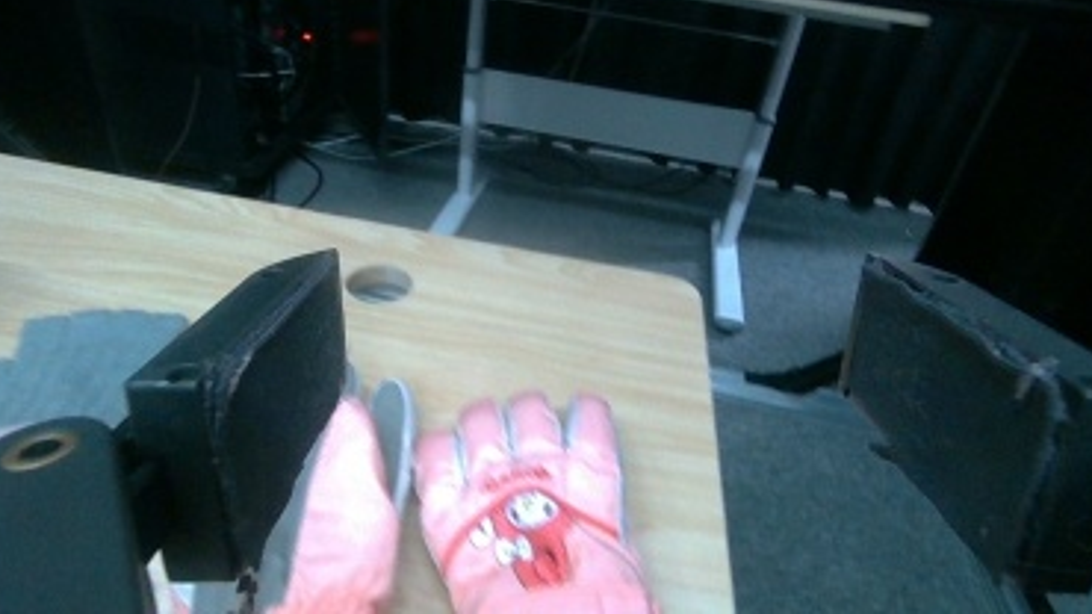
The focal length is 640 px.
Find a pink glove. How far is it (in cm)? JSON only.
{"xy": [520, 482], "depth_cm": 29.4}
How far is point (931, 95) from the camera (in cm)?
195.4
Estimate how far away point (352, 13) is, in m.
1.909
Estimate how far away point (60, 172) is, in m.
0.578
